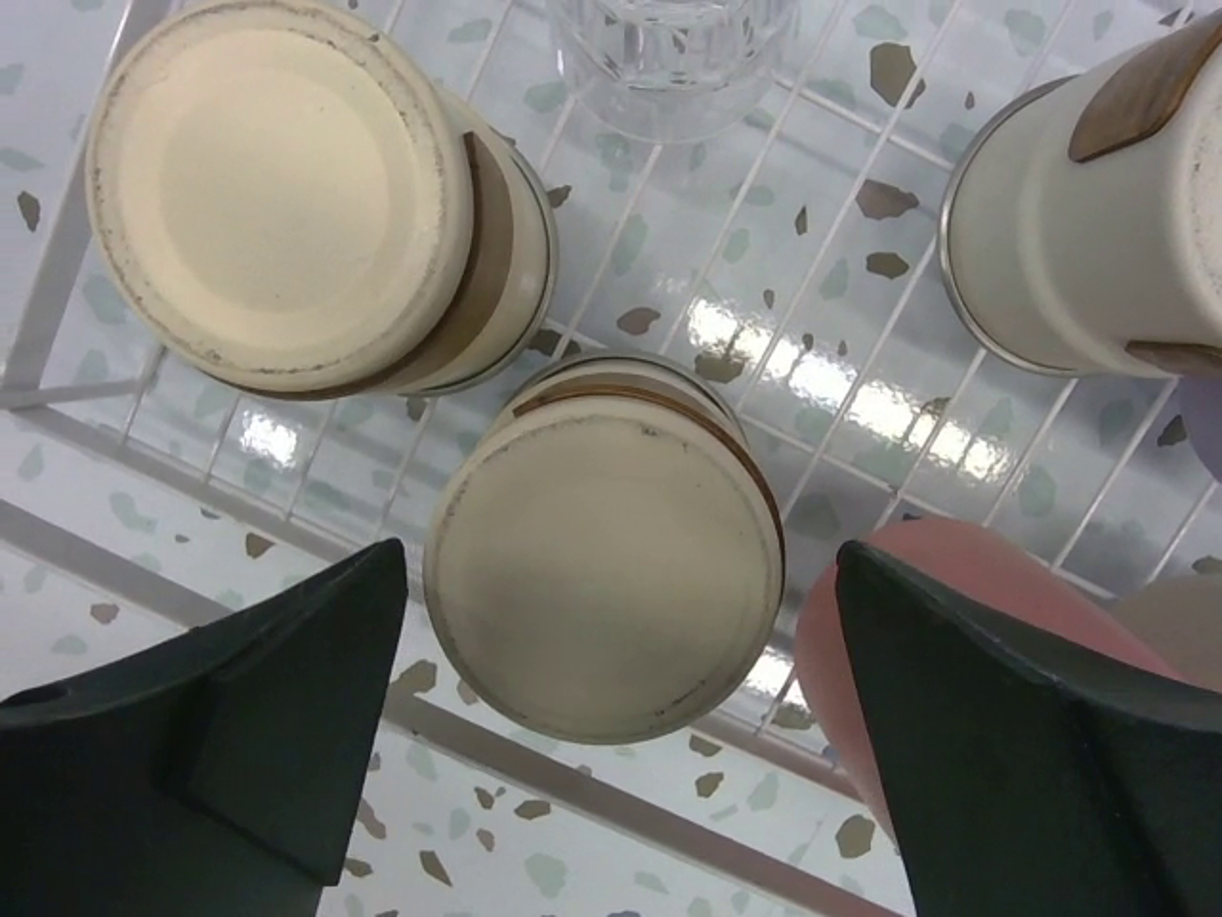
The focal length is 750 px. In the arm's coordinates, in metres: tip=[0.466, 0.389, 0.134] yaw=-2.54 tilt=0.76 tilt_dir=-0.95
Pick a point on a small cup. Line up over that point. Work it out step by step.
Small cup: at (604, 553)
Where the gripper would land: (618, 560)
Gap right in the picture ≈ -0.002 m
Gap up in the picture ≈ 0.005 m
Picture right, in the arm's axes = (cos(yaw), sin(yaw)) = (cos(-2.54), sin(-2.54)) = (-0.824, -0.566)
Picture up, in the arm's axes = (-sin(yaw), cos(yaw)) = (0.566, -0.824)
Move = gap right × picture right + gap up × picture up = -0.002 × (-0.824, -0.566) + 0.005 × (0.566, -0.824) = (0.004, -0.003) m
Target = tip + move = (0.466, 0.389) + (0.004, -0.003) = (0.470, 0.386) m
Distance to move = √(0.004² + (-0.003)²) = 0.005 m
Lined up already (within 0.02 m)? 0.005 < 0.02, so yes
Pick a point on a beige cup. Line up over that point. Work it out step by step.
Beige cup: at (316, 224)
Where the gripper would land: (618, 560)
Gap right in the picture ≈ -0.049 m
Gap up in the picture ≈ 0.060 m
Picture right, in the arm's axes = (cos(yaw), sin(yaw)) = (cos(-2.54), sin(-2.54)) = (-0.824, -0.566)
Picture up, in the arm's axes = (-sin(yaw), cos(yaw)) = (0.566, -0.824)
Move = gap right × picture right + gap up × picture up = -0.049 × (-0.824, -0.566) + 0.060 × (0.566, -0.824) = (0.074, -0.022) m
Target = tip + move = (0.466, 0.389) + (0.074, -0.022) = (0.540, 0.367) m
Distance to move = √(0.074² + (-0.022)²) = 0.077 m
Lined up already (within 0.02 m)? 0.077 ≥ 0.02, so no
